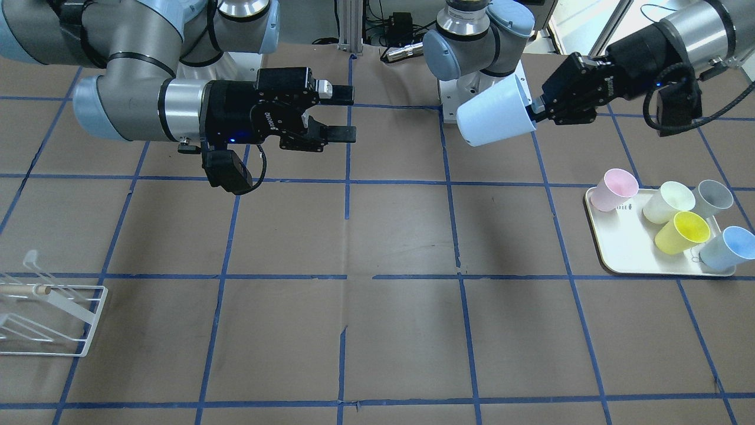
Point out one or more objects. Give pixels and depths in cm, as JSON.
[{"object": "pink cup", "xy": [617, 186], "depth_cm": 94.2}, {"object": "cream plastic tray", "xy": [624, 238], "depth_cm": 92.8}, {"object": "grey cup", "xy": [711, 197], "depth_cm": 93.2}, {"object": "cream white cup", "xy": [662, 204], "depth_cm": 89.5}, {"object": "white wire cup rack", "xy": [42, 314], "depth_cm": 78.2}, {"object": "yellow cup", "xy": [686, 229], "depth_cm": 89.2}]
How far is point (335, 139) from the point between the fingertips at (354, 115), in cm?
5.2
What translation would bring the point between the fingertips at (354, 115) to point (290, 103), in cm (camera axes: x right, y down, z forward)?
-7.2, -0.7, -3.1
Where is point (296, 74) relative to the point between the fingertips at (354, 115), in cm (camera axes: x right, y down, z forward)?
-5.8, -2.8, -6.8
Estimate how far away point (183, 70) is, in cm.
102.1
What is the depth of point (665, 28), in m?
0.461
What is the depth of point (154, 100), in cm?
46.7
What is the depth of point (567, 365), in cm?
78.7
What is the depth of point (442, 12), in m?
0.887
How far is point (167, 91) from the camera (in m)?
0.470
